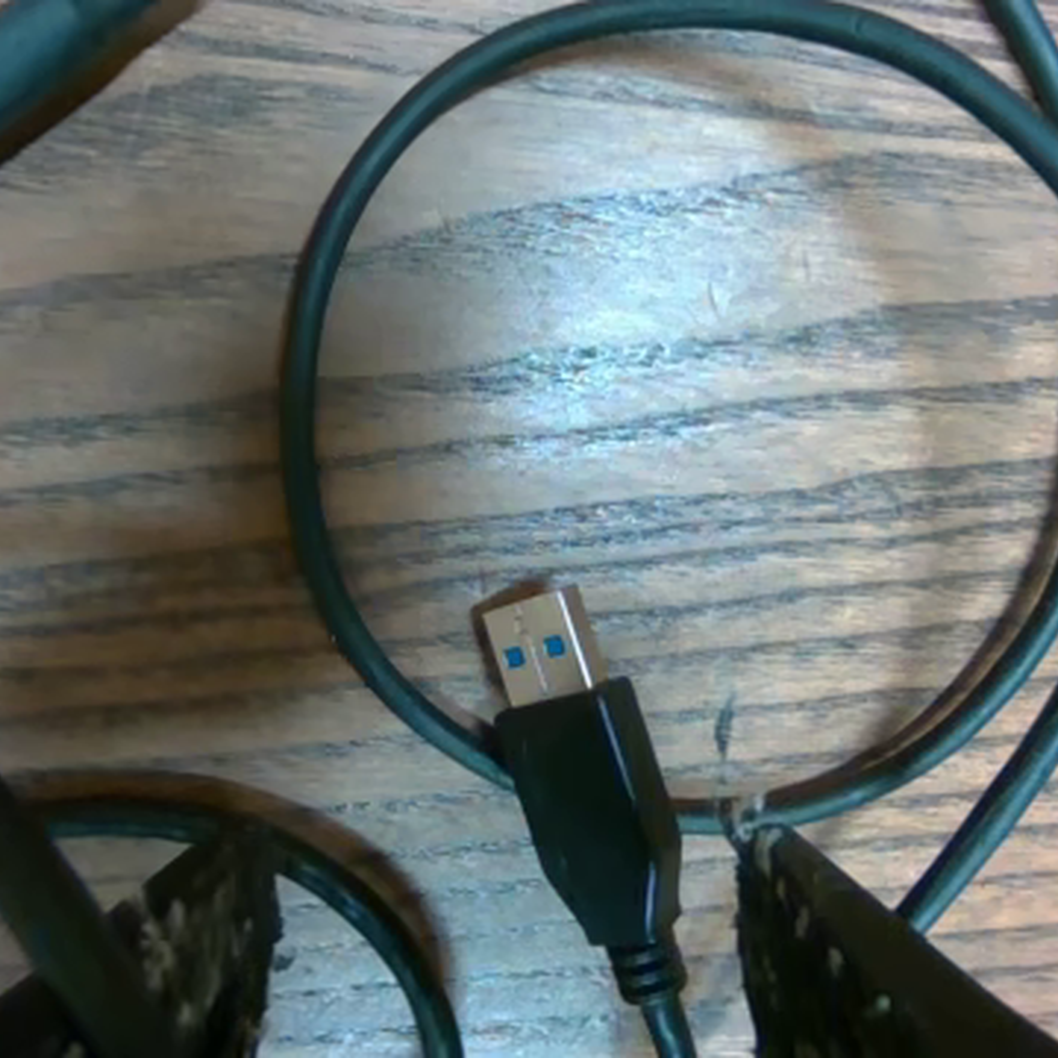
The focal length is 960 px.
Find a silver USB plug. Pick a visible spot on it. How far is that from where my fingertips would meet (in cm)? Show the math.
Where the fingertips would meet: pixel (508, 869), depth ≈ 9.5 cm
Silver USB plug: pixel (545, 645), depth ≈ 11.6 cm
Ahead = object depth − fingertip depth = 11.6 − 9.5 = 2.1 cm
Right of the fingertips ≈ 0.4 cm
Down from the fingertips ≈ -2.0 cm
Distance = √(ahead² + right² + down²) = √(2.1² + 0.4² + (-2.0)²) = 2.9 cm
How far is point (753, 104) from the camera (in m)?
0.116
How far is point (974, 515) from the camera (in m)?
0.126
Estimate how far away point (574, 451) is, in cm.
11.8
